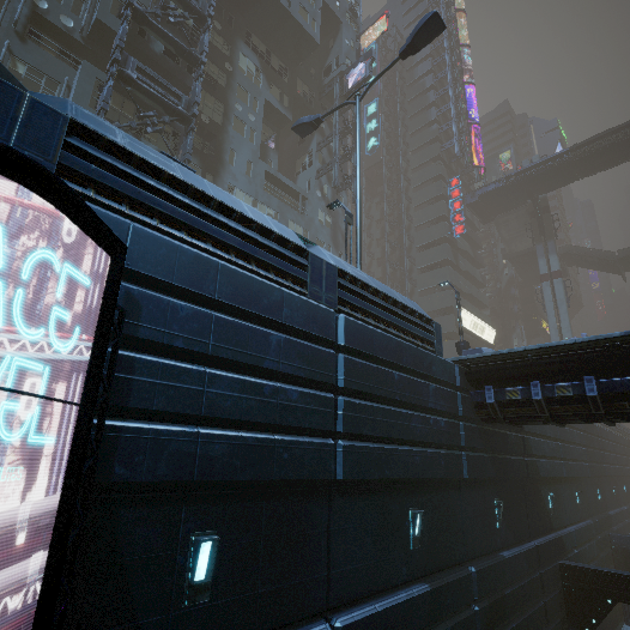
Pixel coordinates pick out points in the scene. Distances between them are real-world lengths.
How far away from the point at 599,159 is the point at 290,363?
170 ft

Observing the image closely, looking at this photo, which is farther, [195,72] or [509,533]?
[195,72]

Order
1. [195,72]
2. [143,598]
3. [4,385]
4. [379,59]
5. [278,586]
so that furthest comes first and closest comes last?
1. [379,59]
2. [195,72]
3. [278,586]
4. [143,598]
5. [4,385]

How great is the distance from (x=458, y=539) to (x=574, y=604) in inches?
372

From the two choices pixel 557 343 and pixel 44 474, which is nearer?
pixel 44 474

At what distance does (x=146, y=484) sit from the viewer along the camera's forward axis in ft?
16.0

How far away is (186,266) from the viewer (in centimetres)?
605

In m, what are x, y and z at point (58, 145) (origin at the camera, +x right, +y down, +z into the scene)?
(-3.59, -2.34, 5.38)

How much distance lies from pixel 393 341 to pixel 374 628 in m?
6.23

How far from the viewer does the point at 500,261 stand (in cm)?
6482

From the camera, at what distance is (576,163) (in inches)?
1763

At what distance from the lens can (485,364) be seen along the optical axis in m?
12.7

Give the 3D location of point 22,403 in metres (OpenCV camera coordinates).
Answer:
(-3.30, 1.00, 4.16)

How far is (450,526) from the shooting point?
34.9 feet

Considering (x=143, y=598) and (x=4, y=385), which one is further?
(x=143, y=598)

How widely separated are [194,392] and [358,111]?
55.8 ft

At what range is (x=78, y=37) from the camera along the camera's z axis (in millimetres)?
21032

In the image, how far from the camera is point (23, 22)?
19.1 meters

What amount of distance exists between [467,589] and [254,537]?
25.0 ft

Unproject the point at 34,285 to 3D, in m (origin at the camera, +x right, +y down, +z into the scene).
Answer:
(-3.32, -0.33, 4.45)

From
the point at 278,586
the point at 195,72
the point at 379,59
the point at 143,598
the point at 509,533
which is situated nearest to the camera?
the point at 143,598

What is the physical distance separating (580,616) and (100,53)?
3547 centimetres

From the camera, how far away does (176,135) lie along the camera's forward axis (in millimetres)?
22607
